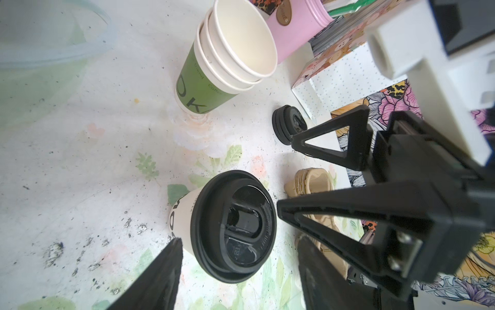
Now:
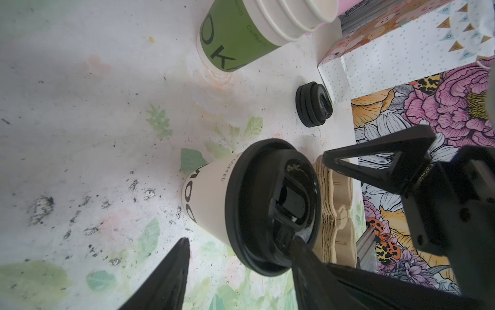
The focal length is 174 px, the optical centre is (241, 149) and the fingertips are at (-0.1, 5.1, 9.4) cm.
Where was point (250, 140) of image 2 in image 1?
[230, 167]
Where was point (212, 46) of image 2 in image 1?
[186, 98]
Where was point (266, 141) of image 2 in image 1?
[224, 174]
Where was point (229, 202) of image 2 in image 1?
[192, 231]
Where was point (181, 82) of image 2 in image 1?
[163, 129]
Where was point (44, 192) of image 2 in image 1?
[56, 239]
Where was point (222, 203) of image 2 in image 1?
[189, 232]
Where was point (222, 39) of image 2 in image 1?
[192, 93]
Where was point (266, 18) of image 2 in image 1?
[220, 80]
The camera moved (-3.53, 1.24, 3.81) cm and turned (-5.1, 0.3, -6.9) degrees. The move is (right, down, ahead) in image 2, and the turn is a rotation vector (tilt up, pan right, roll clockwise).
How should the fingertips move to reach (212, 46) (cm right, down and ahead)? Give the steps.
Match in image 1: (186, 98)
Lens distortion: small, but non-square pixels can throw off triangulation
Depth by eye ≈ 19.9 cm
Right of the camera ≈ -3.3 cm
Down from the camera ≈ -11.0 cm
Offset = (right, down, depth) − fingertips = (-3.3, -11.0, 19.9) − (-0.1, 5.1, 9.4) = (-3.2, -16.1, 10.5) cm
Between the fingers? no
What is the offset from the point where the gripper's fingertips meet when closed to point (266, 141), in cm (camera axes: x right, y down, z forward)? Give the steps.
Match in image 1: (224, 174)
Lens distortion: small
Without the rotation = (224, 174) rotated by (5.1, -0.3, 6.9) degrees = (221, 156)
Disparity in x = 221 − 266 = -45 px
Pixels from centre = 221 − 241 = -20 px
Depth = (focal length × move right − pixels from centre × move ahead) ÷ disparity = (174 × (-3.53) − (-20) × 3.81) ÷ (-45) = (-614.22 − (-76.2)) ÷ (-45) = -538.02 ÷ (-45) = 12.0 cm
Right of the camera = (x − centre x) × depth ÷ focal length = (266 − 241) × 12.0 ÷ 174 = 1.7 cm
Down from the camera = (y − centre y) × depth ÷ focal length = (141 − 149) × 12.0 ÷ 174 = -0.6 cm
Offset = (right, down, depth) − fingertips = (1.7, -0.6, 12.0) − (-0.1, 5.1, 9.4) = (1.8, -5.7, 2.6) cm
Between the fingers? no
